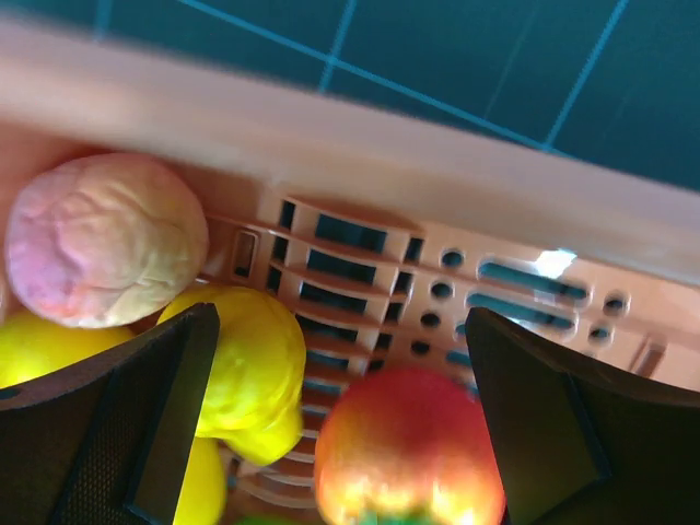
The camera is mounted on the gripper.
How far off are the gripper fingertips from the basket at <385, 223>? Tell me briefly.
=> Distance is 47 millimeters.
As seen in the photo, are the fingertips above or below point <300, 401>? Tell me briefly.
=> In the photo, the fingertips are above point <300, 401>.
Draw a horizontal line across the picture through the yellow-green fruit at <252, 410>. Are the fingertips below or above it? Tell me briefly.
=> In the picture, the fingertips are above the yellow-green fruit at <252, 410>.
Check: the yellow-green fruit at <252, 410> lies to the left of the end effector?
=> Yes.
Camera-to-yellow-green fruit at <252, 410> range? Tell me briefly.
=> Approximately 151 millimeters.
